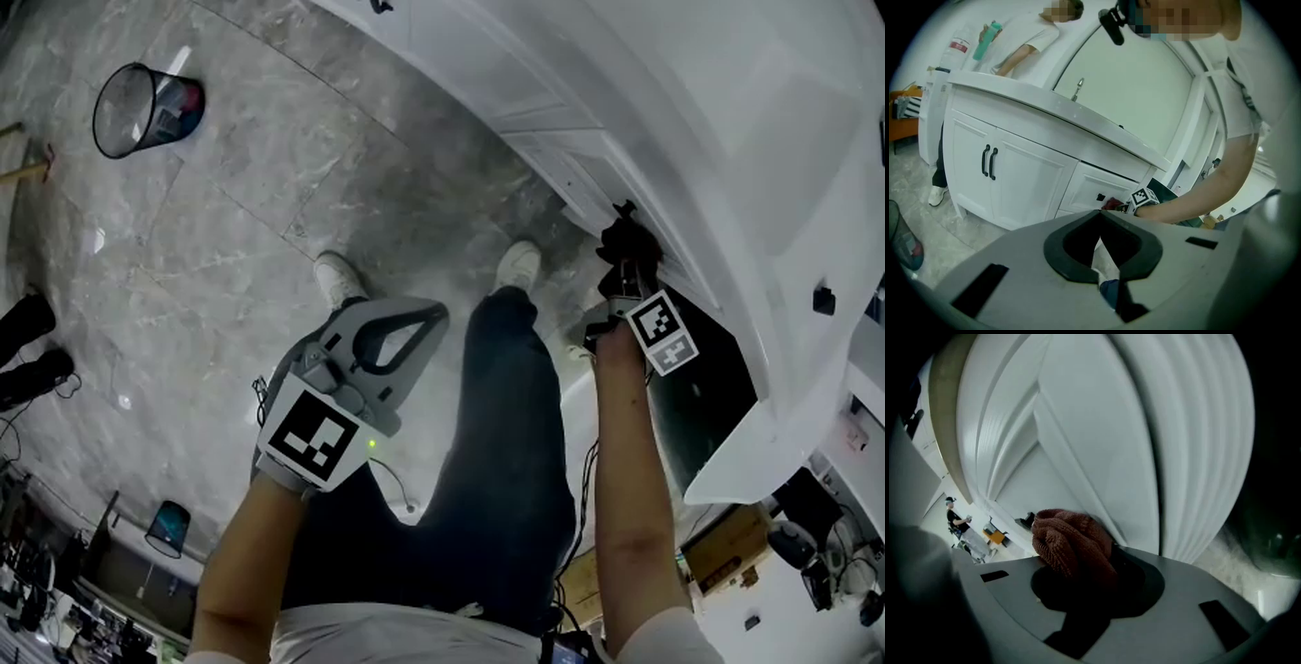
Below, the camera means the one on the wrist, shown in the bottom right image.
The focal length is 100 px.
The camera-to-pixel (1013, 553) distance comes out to 45 in.
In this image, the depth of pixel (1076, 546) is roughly 3 in.
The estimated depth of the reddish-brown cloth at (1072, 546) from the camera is 3 in.
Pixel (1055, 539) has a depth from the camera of 3 in.
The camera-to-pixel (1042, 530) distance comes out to 3 in.
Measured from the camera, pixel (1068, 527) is 3 in away.
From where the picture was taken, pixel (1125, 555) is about 3 in away.
